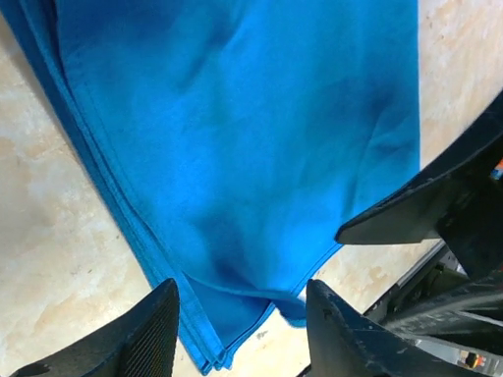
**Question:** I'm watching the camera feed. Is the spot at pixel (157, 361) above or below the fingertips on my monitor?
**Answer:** below

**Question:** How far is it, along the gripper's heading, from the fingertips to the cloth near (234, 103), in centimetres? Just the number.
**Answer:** 10.2

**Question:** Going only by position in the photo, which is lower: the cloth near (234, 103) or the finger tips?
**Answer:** the finger tips

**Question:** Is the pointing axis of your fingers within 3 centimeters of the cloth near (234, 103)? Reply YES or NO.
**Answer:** YES

